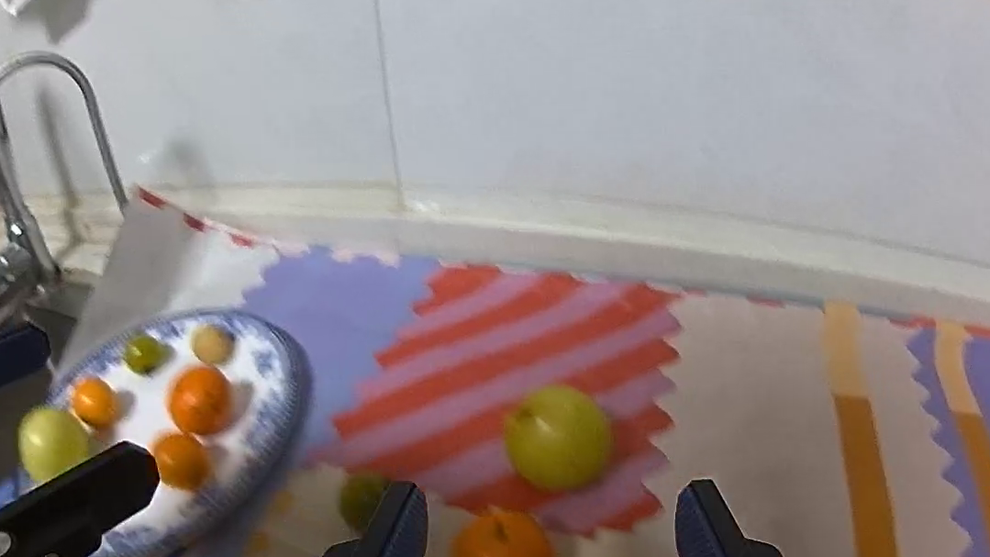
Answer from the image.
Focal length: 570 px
From the blue-and-white plate at (x=273, y=416) to the orange at (x=503, y=553): what is the 3D move in camera-relative left/right, up/down and forward/back? 0.137 m to the right / 0.039 m down / 0.084 m back.
Going by the photo, to move the big yellow-green fruit at (x=557, y=439) to where the blue-and-white plate at (x=273, y=416) is, would you go right or left? Left.
Is the big yellow-green fruit at (x=557, y=439) narrow enough to fit between gripper fingers opened all the way to 0.11 m? (Y/N) Y.
In image coordinates, must the big yellow-green fruit at (x=557, y=439) move up or down to reach the orange at (x=503, y=553)? Down.
